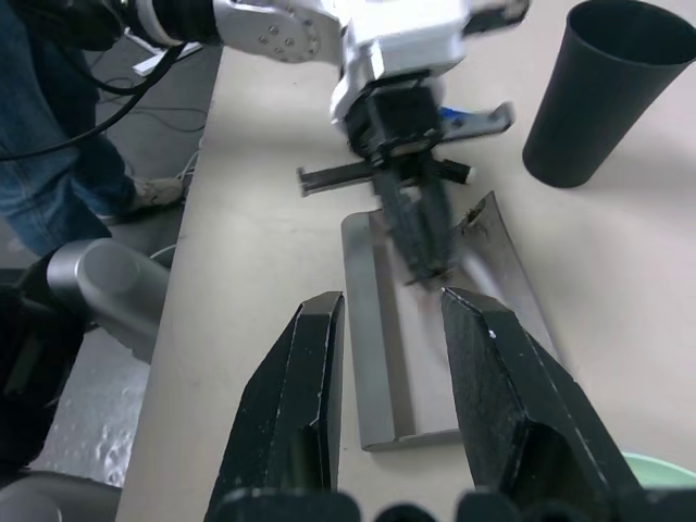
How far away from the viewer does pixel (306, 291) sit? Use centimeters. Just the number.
28.8
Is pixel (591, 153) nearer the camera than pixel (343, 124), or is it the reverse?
pixel (343, 124)
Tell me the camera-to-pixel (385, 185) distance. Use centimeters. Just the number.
22.4
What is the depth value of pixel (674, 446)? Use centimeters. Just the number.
24.1
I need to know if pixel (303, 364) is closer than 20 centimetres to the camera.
Yes
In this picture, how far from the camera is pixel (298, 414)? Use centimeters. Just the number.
6.2
